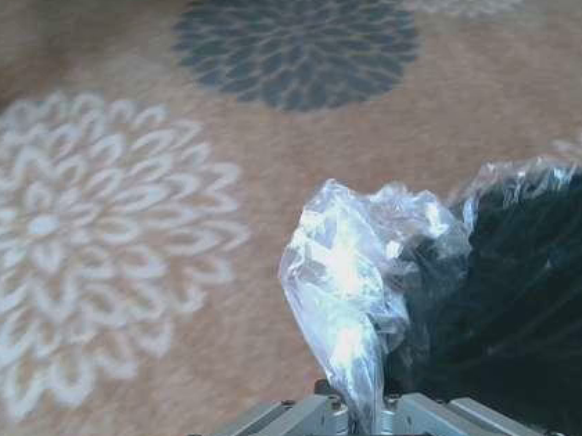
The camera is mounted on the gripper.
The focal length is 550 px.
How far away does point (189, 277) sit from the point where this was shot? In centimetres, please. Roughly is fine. 58 centimetres from the camera.
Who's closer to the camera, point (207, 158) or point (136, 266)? The nearer one is point (136, 266).
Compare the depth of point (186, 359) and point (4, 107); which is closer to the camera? Point (186, 359), it seems.
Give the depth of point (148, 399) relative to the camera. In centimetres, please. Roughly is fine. It's roughly 50 centimetres from the lens.
